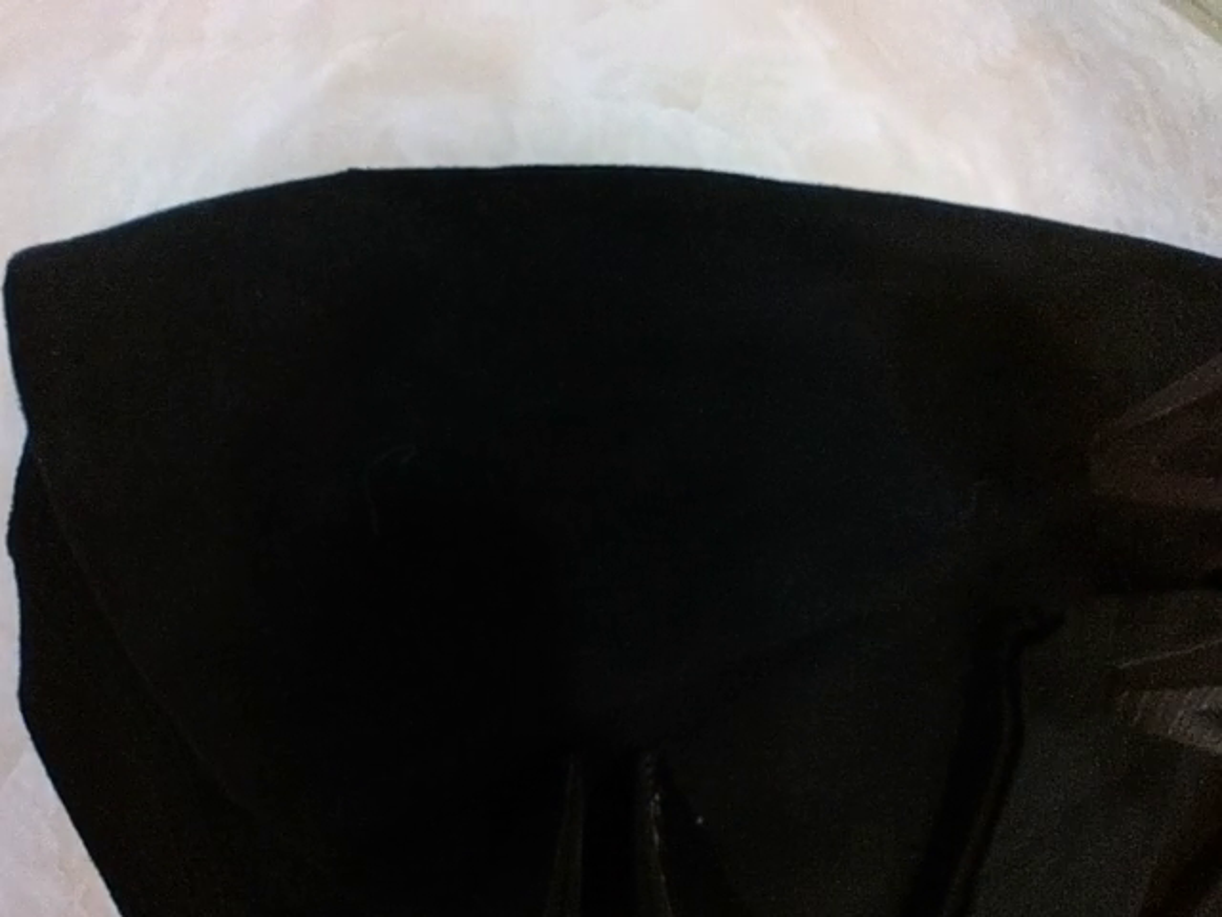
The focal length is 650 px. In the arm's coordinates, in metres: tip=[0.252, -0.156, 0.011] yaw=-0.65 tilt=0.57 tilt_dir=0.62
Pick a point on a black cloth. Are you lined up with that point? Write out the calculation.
Black cloth: at (506, 539)
Going straight down, the gripper lands at: (608, 784)
Gap right in the image ≈ -0.015 m
Gap up in the image ≈ 0.039 m
Image right, in the arm's axes = (cos(yaw), sin(yaw)) = (cos(-0.65), sin(-0.65)) = (0.796, -0.605)
Image up, in the arm's axes = (-sin(yaw), cos(yaw)) = (0.605, 0.796)
Move = gap right × image right + gap up × image up = -0.015 × (0.796, -0.605) + 0.039 × (0.605, 0.796) = (0.012, 0.040) m
New position = tip + move = (0.252, -0.156) + (0.012, 0.040) = (0.264, -0.116) m
Length of the move = √(0.012² + 0.040²) = 0.042 m
Lined up (within 0.02 m)? 0.042 ≥ 0.02, so no
